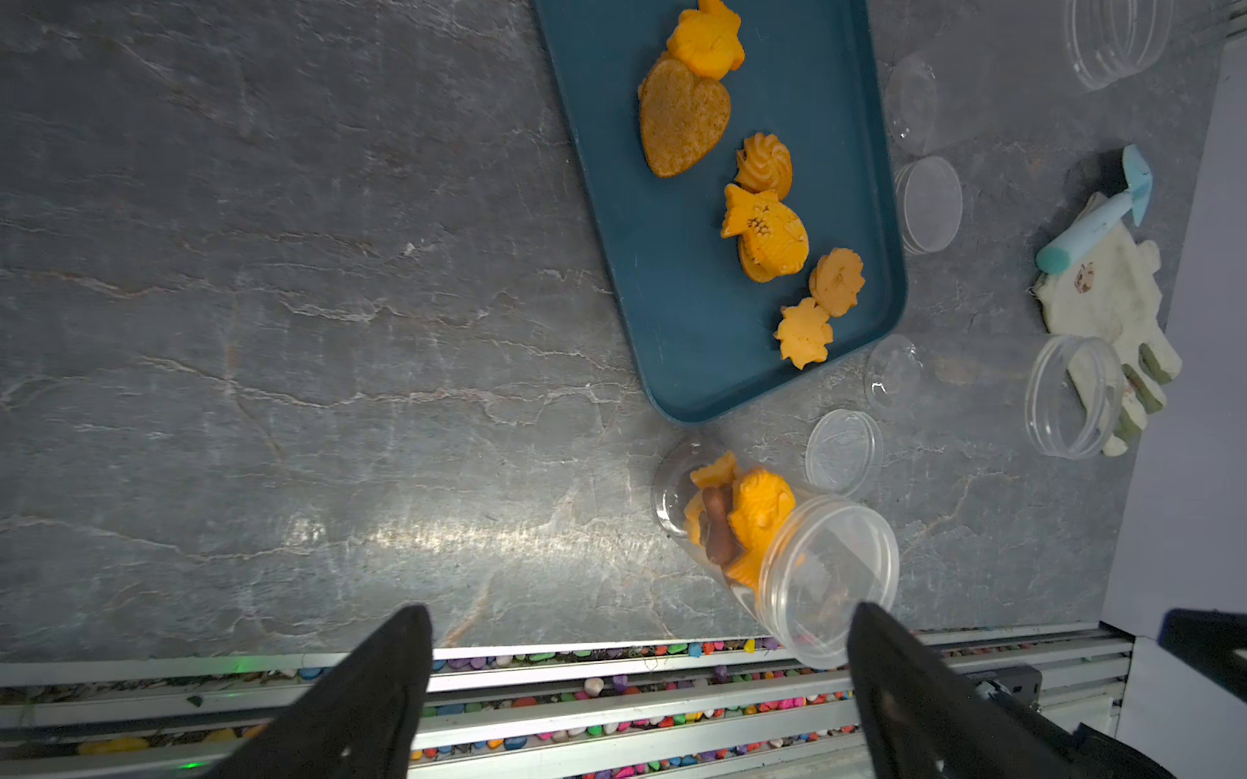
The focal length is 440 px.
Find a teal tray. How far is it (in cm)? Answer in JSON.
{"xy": [699, 315], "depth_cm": 26.9}
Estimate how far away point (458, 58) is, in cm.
21.1
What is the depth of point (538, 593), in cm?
25.2
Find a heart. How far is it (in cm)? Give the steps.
Location: (686, 104)
Endpoints: (640, 102), (716, 144)
Size in pixels = √((716 − 640)² + (144 − 102)²) = 87 px
Physical size ≈ 4.5 cm
Distance = focal length × physical size ÷ size in pixels = 440 × 4.5 ÷ 87 = 22.8 cm
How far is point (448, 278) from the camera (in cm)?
21.8
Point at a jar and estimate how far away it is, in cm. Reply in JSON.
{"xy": [812, 563], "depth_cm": 17.1}
